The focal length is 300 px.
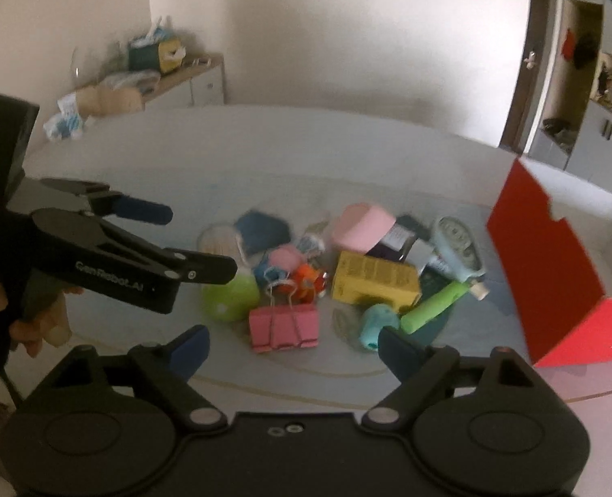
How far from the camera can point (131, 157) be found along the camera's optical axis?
50.7cm

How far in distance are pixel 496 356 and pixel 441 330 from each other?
153mm

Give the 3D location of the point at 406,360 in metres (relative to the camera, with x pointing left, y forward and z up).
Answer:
(-0.037, 0.102, -0.041)

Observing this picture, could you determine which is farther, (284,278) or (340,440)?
(284,278)

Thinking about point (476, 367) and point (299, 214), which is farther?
point (299, 214)

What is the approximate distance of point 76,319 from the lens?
0.230 metres

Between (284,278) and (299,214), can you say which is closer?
(284,278)

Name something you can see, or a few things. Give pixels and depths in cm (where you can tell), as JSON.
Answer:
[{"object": "open red box", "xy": [545, 258]}, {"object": "blue pouch", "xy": [263, 232], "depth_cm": 31.0}, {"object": "sideboard", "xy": [188, 80]}, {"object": "green tube", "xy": [436, 305], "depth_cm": 23.0}]

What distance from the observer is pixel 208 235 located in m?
0.309

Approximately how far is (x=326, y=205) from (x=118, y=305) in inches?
9.81

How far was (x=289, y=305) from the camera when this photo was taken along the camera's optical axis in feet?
0.753

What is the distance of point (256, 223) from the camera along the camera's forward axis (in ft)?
1.057

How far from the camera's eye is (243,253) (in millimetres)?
286

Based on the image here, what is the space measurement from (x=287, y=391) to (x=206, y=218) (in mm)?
222

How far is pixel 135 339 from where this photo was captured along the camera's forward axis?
0.218 metres

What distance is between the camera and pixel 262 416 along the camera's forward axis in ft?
0.187

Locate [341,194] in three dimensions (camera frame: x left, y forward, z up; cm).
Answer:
(-4.3, 36.4, 6.7)

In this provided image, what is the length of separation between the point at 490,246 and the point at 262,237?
10.11 inches
